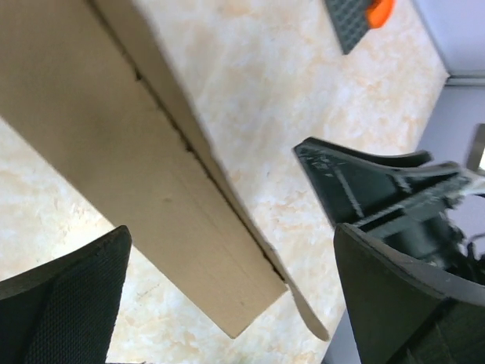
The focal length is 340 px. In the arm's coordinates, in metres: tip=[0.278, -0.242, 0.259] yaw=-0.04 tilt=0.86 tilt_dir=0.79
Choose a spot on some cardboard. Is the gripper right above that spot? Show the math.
Cardboard: pixel (119, 162)
Going straight down, the gripper lands at: (172, 200)
Offset right in the picture ≈ -0.027 m
Offset up in the picture ≈ 0.025 m
Picture right, in the arm's axes = (cos(yaw), sin(yaw)) = (cos(-0.04), sin(-0.04)) = (0.999, -0.040)
Picture up, in the arm's axes = (-sin(yaw), cos(yaw)) = (0.040, 0.999)
Move = offset right * picture right + offset up * picture up = -0.027 * (0.999, -0.040) + 0.025 * (0.040, 0.999) = (-0.026, 0.026) m
Target = tip + move = (0.278, -0.242) + (-0.026, 0.026) = (0.252, -0.216) m
Distance to move = sqrt((-0.026)^2 + 0.026^2) = 0.037 m
Lined up (within 0.02 m)? 0.037 >= 0.02, so no
